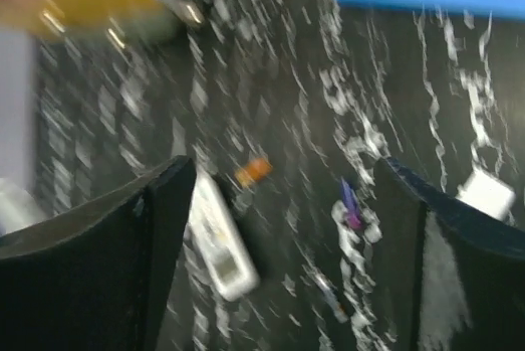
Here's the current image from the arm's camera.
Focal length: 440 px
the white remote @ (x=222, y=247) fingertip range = 14.2 inches
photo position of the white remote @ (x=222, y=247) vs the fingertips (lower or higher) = lower
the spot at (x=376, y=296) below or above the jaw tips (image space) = below
